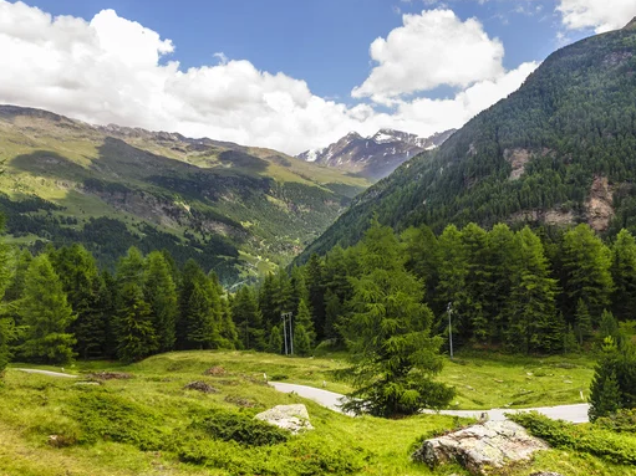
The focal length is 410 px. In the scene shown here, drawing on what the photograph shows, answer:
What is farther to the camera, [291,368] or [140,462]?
[291,368]

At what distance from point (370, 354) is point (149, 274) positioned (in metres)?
59.4

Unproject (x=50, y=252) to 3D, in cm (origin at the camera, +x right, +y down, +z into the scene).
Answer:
(-4879, 275, 7722)

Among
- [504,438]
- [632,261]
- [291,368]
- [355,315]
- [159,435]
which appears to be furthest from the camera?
[632,261]

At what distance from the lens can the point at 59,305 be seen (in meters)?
62.4

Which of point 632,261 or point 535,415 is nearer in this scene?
point 535,415

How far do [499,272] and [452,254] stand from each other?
8353mm

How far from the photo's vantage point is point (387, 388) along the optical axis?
26.6 metres

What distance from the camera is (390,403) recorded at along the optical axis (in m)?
27.8

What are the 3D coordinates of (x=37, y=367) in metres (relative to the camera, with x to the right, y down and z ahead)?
(-38.69, 17.97, 58.69)

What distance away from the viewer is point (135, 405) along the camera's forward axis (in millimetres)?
20331

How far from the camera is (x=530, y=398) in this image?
40.1 metres

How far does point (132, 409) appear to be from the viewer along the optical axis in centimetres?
1986

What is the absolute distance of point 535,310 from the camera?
2487 inches

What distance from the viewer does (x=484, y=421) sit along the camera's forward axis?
51.9 ft

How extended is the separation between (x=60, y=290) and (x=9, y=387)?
153 feet

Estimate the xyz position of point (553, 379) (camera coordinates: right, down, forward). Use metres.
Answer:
(29.14, 17.57, 49.03)

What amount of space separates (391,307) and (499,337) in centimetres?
4913

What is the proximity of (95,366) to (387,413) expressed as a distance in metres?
57.4

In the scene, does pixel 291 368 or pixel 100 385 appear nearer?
pixel 100 385

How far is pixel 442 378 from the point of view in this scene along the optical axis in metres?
49.6

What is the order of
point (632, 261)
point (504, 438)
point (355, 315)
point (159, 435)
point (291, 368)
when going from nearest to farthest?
point (504, 438) < point (159, 435) < point (355, 315) < point (291, 368) < point (632, 261)

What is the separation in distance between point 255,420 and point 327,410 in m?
10.3
